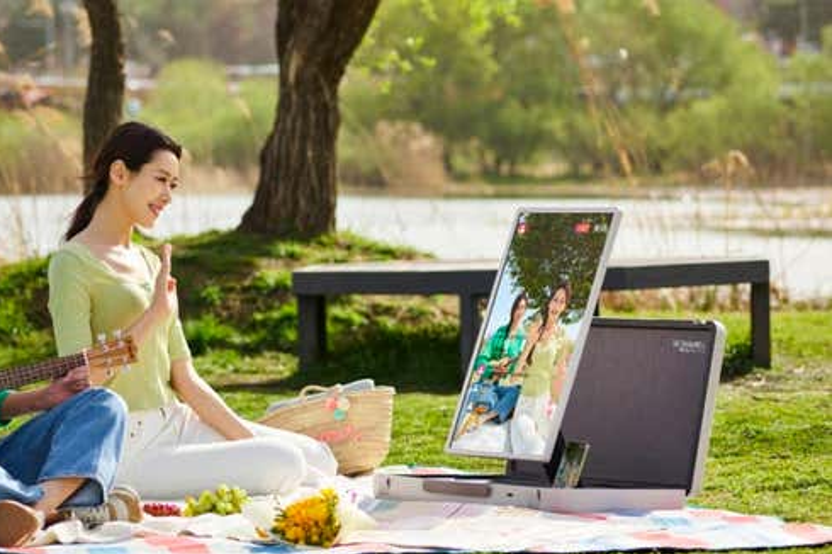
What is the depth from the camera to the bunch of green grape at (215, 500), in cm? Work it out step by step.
Edges: (184, 501), (248, 498)
Actual size across the view ≈ 18.1 cm
Size in the image = √((248 − 184)² + (501 − 498)²) = 64 px
Focal length ≈ 3070 px
Distance from the camera = focal length × actual size / size in the image = 3070 × 18.1 / 64 = 868.2 cm
